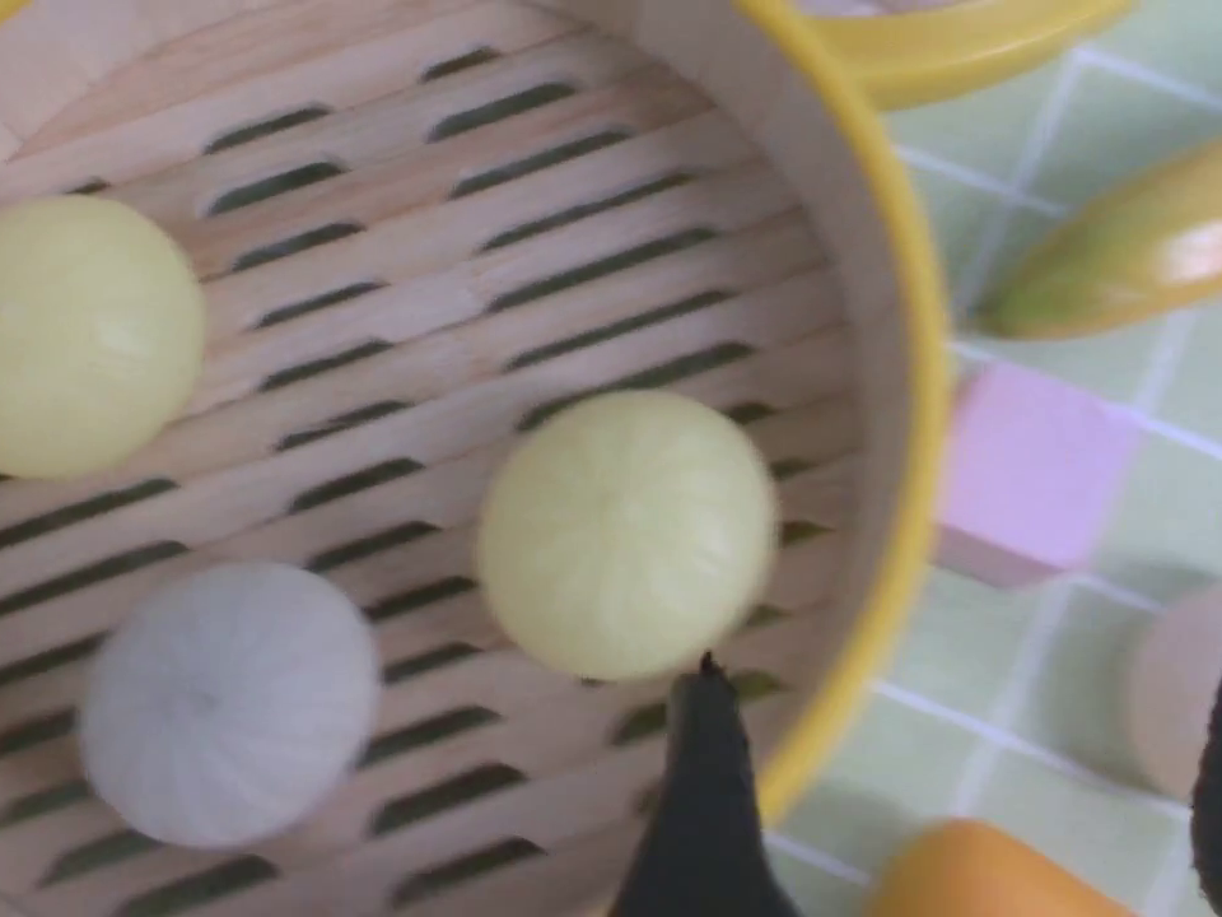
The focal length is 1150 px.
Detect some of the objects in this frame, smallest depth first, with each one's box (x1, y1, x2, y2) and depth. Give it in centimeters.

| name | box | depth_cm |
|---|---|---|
| yellow bun | [477, 392, 778, 680] | 19.7 |
| pink block | [937, 364, 1141, 588] | 22.1 |
| yellow bowl | [815, 0, 1134, 110] | 25.3 |

